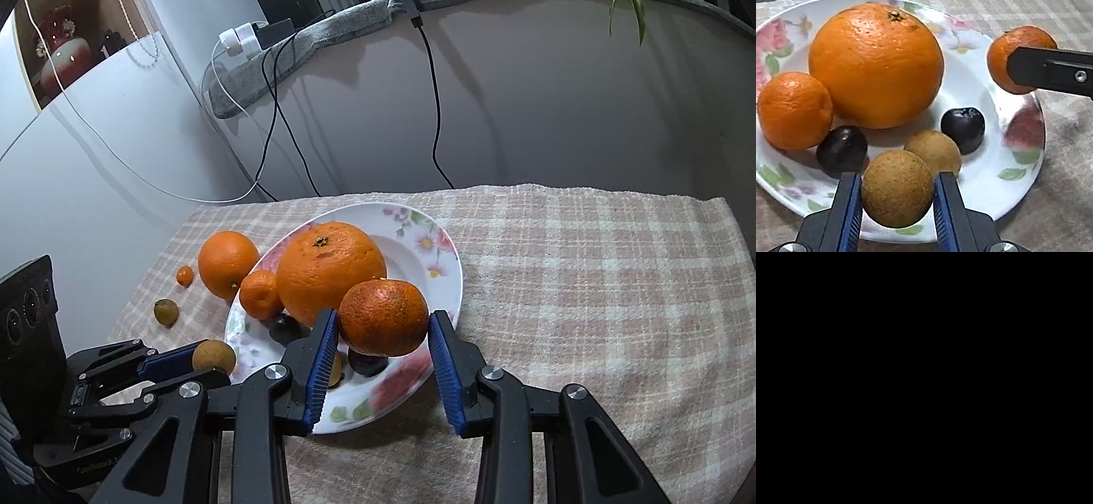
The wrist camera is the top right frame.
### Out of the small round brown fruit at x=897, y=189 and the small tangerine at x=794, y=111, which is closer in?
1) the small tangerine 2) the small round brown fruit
2

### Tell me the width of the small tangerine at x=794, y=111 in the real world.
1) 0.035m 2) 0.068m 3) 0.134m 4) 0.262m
1

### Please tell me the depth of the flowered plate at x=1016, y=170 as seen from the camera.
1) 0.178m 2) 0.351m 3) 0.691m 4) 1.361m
1

